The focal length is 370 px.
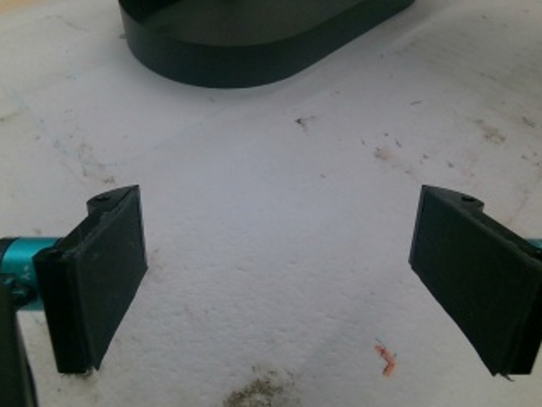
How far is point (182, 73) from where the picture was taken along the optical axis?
23.5cm

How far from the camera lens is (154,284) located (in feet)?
0.506

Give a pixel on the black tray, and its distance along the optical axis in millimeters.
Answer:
(251, 51), 223 millimeters

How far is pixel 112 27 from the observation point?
278 millimetres

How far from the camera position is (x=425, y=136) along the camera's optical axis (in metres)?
0.229

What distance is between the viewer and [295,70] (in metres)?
0.254

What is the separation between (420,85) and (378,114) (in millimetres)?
50

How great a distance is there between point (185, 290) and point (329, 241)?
7.0 centimetres

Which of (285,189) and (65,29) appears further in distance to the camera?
(65,29)

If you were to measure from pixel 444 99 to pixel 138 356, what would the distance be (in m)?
0.242

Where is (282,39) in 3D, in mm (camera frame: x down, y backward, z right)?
(-101, -229, 6)

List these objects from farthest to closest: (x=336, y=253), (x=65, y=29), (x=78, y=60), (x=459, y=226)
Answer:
(x=65, y=29), (x=78, y=60), (x=336, y=253), (x=459, y=226)

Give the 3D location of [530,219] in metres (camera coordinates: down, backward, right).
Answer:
(0.008, -0.196, 0.132)

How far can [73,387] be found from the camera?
127mm

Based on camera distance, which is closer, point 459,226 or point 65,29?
point 459,226

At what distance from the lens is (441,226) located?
3.84 inches

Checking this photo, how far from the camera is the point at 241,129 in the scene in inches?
8.60

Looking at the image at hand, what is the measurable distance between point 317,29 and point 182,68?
0.093m
